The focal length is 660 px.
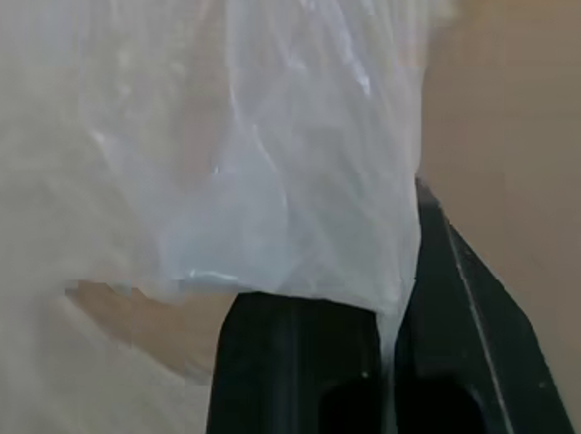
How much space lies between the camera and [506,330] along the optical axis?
0.065 meters

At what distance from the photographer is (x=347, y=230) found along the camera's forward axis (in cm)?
6.7

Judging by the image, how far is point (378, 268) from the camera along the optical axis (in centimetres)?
6.6

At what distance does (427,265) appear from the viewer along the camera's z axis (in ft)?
0.227

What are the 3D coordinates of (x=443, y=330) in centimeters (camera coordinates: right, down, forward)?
(1.5, 1.1, 6.4)

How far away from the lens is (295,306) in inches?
2.56

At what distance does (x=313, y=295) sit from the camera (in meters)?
0.065

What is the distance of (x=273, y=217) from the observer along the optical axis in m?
0.067

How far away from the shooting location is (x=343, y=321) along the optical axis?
2.53 inches

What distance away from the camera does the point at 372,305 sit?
0.215 ft
